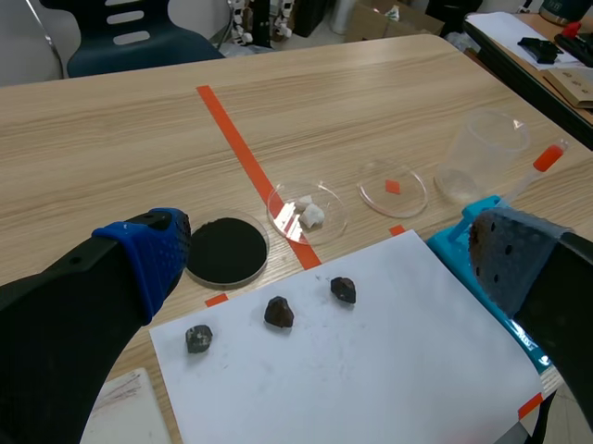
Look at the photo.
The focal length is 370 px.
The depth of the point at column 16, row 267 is 322 mm.
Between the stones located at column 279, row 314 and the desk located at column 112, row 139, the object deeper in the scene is the desk.
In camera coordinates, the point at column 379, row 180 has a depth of 467 mm.
